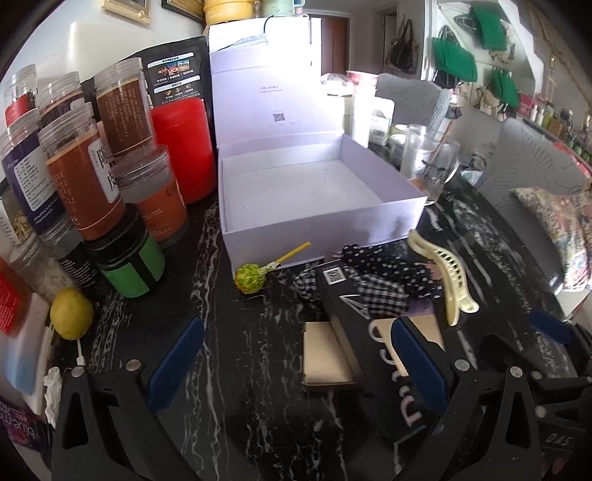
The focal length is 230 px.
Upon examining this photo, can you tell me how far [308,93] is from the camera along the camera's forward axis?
1.216ft

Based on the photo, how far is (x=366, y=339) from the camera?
0.368 feet

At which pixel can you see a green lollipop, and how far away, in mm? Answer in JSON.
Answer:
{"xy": [252, 278], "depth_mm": 193}

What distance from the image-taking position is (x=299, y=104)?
36.2cm

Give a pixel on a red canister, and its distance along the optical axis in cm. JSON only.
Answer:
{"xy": [181, 148], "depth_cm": 24.8}

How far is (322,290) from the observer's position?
14.3cm

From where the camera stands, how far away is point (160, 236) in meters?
0.237

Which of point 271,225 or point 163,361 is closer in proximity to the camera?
point 163,361

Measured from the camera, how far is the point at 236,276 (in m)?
0.196

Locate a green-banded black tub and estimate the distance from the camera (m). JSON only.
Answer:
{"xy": [130, 266], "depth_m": 0.173}

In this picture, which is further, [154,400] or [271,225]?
[271,225]

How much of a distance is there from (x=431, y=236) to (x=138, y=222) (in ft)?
1.114

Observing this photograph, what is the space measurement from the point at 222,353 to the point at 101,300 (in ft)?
0.577

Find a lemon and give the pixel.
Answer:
[72, 313]

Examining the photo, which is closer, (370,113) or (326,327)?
(326,327)

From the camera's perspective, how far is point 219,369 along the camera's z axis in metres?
0.158

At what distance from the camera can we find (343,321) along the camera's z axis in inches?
4.76

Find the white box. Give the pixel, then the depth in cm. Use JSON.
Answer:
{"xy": [326, 218], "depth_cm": 20.2}

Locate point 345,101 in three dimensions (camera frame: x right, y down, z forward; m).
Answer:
(0.105, -0.310, 0.392)

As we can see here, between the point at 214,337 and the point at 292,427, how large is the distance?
99mm

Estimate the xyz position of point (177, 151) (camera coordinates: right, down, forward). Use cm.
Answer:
(-15.2, -12.8, 24.7)

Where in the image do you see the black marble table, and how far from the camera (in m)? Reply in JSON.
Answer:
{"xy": [259, 355], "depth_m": 0.167}

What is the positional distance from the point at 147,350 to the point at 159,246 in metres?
0.131
